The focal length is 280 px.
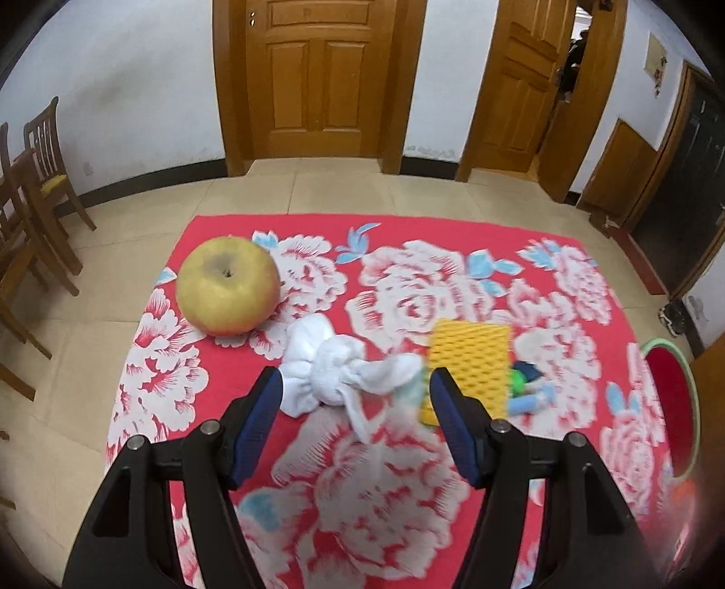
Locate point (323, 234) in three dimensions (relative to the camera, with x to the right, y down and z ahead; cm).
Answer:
(-3.7, -6.6, 27.2)

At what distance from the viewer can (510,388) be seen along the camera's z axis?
164mm

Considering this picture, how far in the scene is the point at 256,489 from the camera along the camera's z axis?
130mm

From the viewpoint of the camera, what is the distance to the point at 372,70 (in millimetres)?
1115

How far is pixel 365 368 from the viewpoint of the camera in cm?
14.3

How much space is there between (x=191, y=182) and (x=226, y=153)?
31.4 cm

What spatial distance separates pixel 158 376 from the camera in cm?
16.5

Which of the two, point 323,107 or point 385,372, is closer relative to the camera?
point 385,372

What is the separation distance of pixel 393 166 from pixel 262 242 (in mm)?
1404

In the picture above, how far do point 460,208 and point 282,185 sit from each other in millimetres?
937

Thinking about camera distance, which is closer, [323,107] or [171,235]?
[171,235]

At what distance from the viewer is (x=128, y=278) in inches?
35.39

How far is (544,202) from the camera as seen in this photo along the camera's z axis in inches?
62.09

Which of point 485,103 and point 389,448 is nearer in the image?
point 389,448

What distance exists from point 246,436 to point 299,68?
5.425ft

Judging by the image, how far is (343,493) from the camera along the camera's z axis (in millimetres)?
135

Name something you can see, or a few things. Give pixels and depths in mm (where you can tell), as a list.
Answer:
- red flowered cloth (384,489): 138 mm
- crumpled white tissue (334,373): 147 mm
- yellow foam net (469,367)
- yellow apple (227,284): 156 mm

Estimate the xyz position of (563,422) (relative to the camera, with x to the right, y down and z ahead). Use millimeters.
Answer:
(164, 99, 164)
